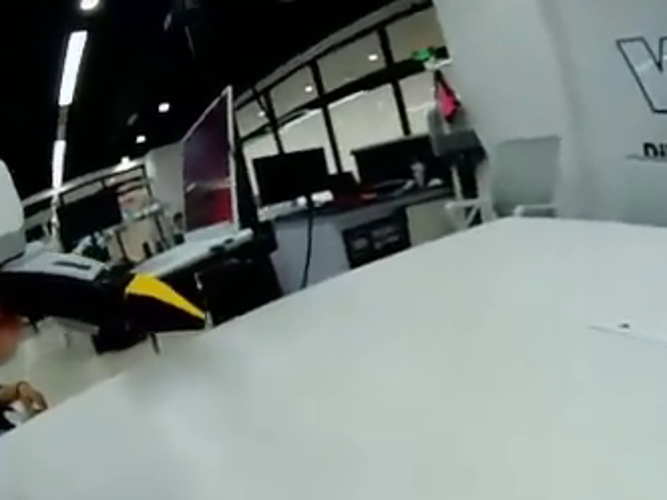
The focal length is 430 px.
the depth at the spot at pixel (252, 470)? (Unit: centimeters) About 24.4 cm
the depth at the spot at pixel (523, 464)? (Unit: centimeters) About 19.9 cm
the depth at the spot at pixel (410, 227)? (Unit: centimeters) About 232.7 cm
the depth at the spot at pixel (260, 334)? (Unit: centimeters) About 51.5 cm
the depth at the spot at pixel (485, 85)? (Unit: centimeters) About 220.9 cm
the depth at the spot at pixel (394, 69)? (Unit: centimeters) About 361.5 cm
